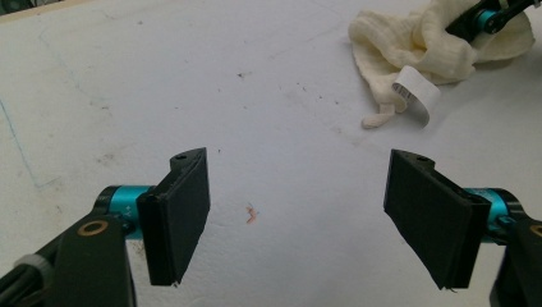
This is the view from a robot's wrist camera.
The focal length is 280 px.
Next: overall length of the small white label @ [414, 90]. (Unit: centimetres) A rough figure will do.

The overall length of the small white label @ [414, 90] works out to 4 cm.

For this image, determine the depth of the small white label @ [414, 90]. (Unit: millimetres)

The camera sees the small white label @ [414, 90] at a depth of 215 mm.

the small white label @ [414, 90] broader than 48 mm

no

